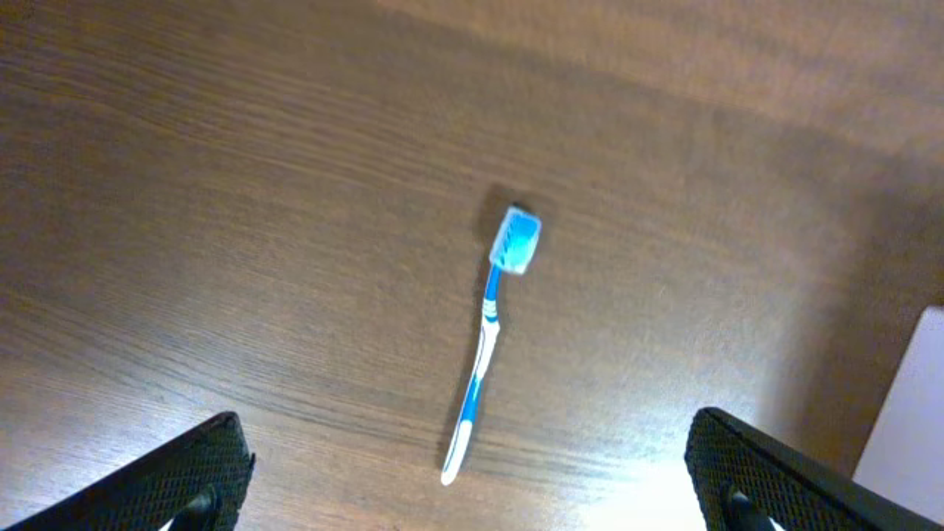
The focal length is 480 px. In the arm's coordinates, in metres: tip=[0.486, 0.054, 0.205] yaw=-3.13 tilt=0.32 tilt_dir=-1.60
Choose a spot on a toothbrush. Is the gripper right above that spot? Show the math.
Toothbrush: at (519, 230)
Where the gripper would land: (468, 273)
Gap right in the picture ≈ 0.031 m
Gap up in the picture ≈ 0.029 m
Picture right, in the arm's axes = (cos(yaw), sin(yaw)) = (cos(-3.13), sin(-3.13)) = (-1.000, -0.012)
Picture up, in the arm's axes = (-sin(yaw), cos(yaw)) = (0.012, -1.000)
Move = gap right * picture right + gap up * picture up = 0.031 * (-1.000, -0.012) + 0.029 * (0.012, -1.000) = (-0.031, -0.029) m
New position = tip + move = (0.486, 0.054) + (-0.031, -0.029) = (0.455, 0.025) m
Length of the move = sqrt((-0.031)^2 + (-0.029)^2) = 0.042 m
Lined up (within 0.02 m)? 0.042 >= 0.02, so no
